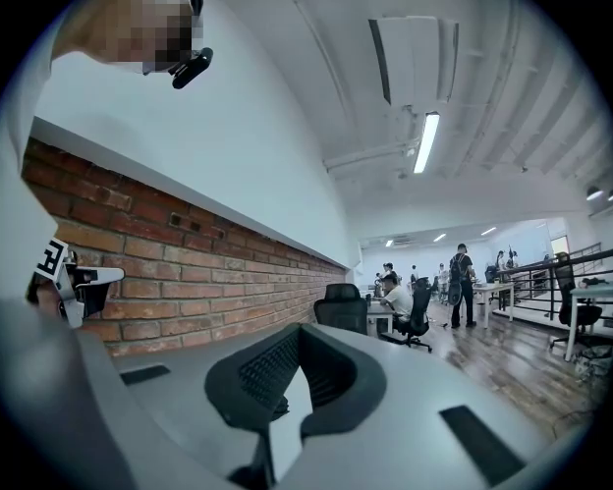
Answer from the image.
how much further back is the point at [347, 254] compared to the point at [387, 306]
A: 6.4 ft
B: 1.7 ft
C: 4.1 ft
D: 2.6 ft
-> D
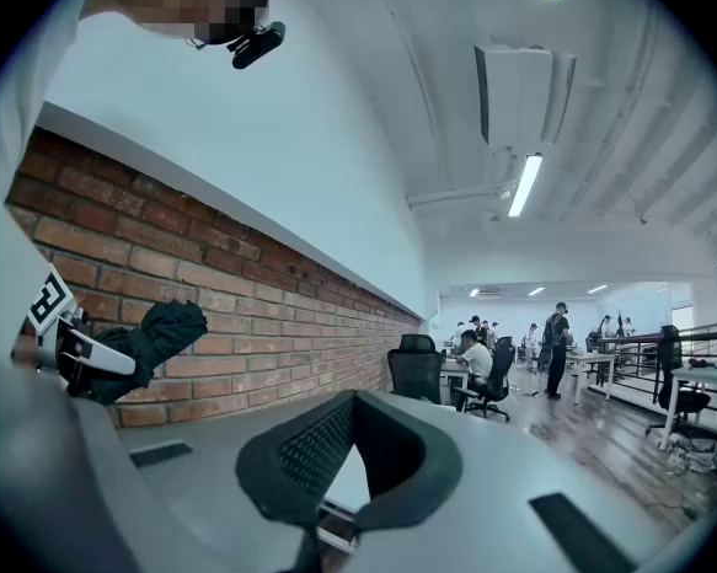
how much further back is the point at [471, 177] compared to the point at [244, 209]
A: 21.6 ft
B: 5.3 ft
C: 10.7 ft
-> B
